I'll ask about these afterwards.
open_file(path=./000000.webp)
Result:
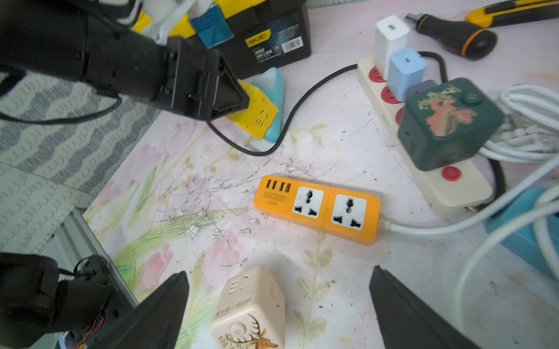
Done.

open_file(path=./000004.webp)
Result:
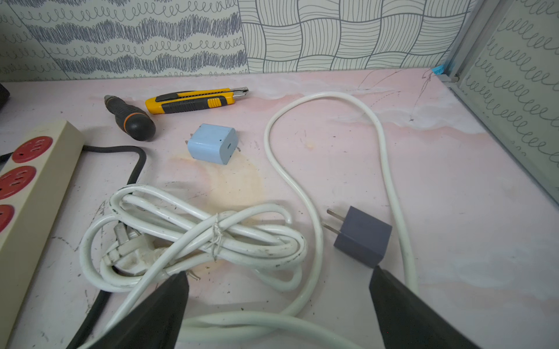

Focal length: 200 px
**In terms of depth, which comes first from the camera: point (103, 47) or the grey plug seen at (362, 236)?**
Between point (103, 47) and the grey plug seen at (362, 236), the one that comes first in depth is the grey plug seen at (362, 236).

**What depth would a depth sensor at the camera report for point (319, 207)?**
The estimated depth of point (319, 207) from the camera is 19.5 cm.

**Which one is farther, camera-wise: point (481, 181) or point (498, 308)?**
Seen from the camera, of point (481, 181) and point (498, 308) the further one is point (481, 181).

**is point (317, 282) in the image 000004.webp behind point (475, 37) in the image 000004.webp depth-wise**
Nope

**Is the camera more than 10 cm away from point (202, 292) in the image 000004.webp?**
Yep

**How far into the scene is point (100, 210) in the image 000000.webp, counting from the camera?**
Point (100, 210) in the image 000000.webp lies at roughly 46.5 cm from the camera.

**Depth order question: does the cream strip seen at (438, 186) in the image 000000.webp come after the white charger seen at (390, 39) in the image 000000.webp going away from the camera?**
Nope

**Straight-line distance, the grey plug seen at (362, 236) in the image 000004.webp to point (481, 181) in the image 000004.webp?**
The actual distance between the grey plug seen at (362, 236) in the image 000004.webp and point (481, 181) in the image 000004.webp is close to 16.0 cm.

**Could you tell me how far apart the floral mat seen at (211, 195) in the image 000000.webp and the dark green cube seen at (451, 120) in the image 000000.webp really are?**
In the real scene, the floral mat seen at (211, 195) in the image 000000.webp and the dark green cube seen at (451, 120) in the image 000000.webp are separated by 33.9 cm, point to point.

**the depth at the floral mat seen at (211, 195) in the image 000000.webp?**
The camera sees the floral mat seen at (211, 195) in the image 000000.webp at a depth of 35.6 cm.

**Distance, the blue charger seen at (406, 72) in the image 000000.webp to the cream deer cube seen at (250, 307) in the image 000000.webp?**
The distance separating the blue charger seen at (406, 72) in the image 000000.webp and the cream deer cube seen at (250, 307) in the image 000000.webp is roughly 28.9 cm.

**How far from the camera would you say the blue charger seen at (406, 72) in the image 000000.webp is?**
Judging by eye, the blue charger seen at (406, 72) in the image 000000.webp is 23.0 cm from the camera.

